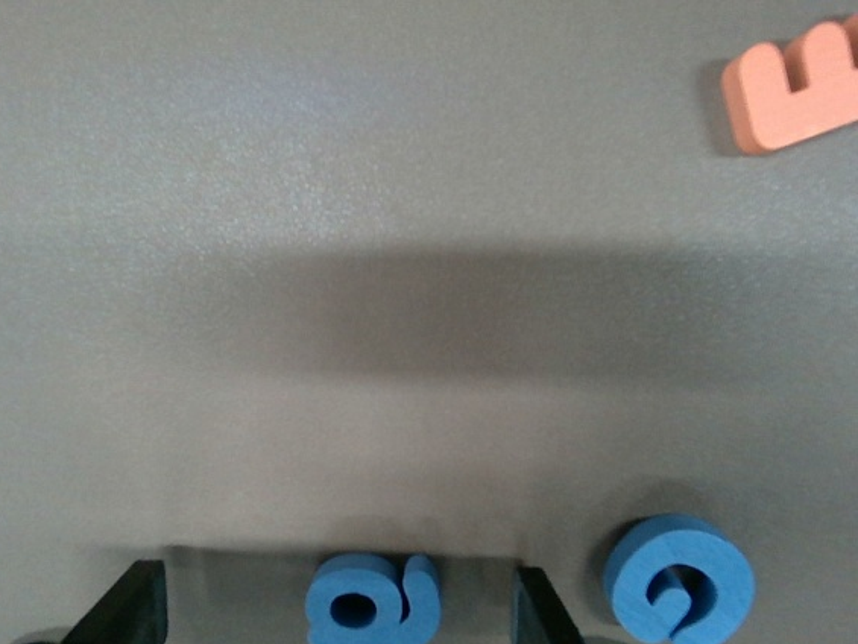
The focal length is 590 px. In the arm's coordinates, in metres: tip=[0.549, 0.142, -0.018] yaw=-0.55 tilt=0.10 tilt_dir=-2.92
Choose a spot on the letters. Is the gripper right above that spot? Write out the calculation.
Letters: pixel (374, 605)
Where the gripper would land: (339, 593)
Gap right in the picture ≈ 0.011 m
Gap up in the picture ≈ 0.005 m (measured parallel to the ground, though from here the point appears below the landing spot)
Picture right, in the arm's axes = (cos(yaw), sin(yaw)) = (cos(-0.55), sin(-0.55)) = (0.853, -0.523)
Picture up, in the arm's axes = (-sin(yaw), cos(yaw)) = (0.523, 0.853)
Move = gap right × picture right + gap up × picture up = 0.011 × (0.853, -0.523) + 0.005 × (0.523, 0.853) = (0.012, -0.001) m
Target = tip + move = (0.549, 0.142) + (0.012, -0.001) = (0.561, 0.141) m
Length of the move = √(0.012² + (-0.001)²) = 0.012 m
Lined up (within 0.02 m)? 0.012 < 0.02, so yes
